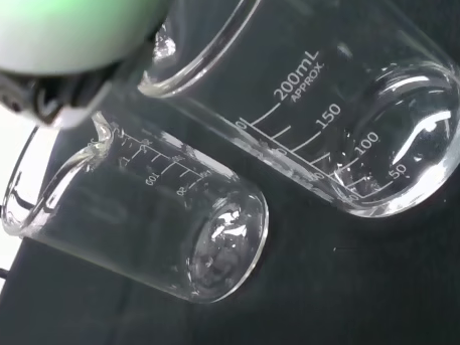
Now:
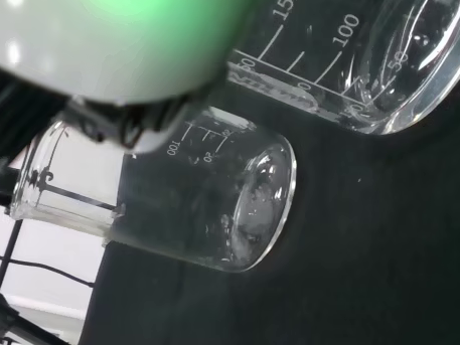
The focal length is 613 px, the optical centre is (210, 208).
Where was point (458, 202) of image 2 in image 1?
[429, 292]
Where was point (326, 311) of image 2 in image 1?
out of view
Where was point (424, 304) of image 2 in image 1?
out of view
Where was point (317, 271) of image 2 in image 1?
[286, 320]
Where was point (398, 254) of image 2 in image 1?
[369, 324]
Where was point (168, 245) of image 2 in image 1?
[143, 274]
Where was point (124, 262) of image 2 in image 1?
[50, 260]
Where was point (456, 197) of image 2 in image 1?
[427, 288]
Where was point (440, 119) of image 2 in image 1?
[416, 217]
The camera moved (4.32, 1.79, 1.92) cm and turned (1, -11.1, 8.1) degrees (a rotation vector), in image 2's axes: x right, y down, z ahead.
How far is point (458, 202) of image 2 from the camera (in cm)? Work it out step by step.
In image 1: (429, 292)
Lens distortion: small
Without the rotation = (429, 292) rotated by (-1, 11.1, -8.1) degrees = (587, 268)
Parallax in x = 587 - 458 = 129 px
Pixels from centre = 587 - 210 = 377 px
Depth = (focal length * move right - pixels from centre * move ahead) / parallax = (613 * 4.32 - 377 * 1.92) / 129 = (2648.16 - 723.84) / 129 = 1924.32 / 129 = 14.9 cm
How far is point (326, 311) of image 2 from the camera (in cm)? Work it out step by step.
In image 1: out of view, so can't triangulate
Estimated depth ~ 19.0 cm
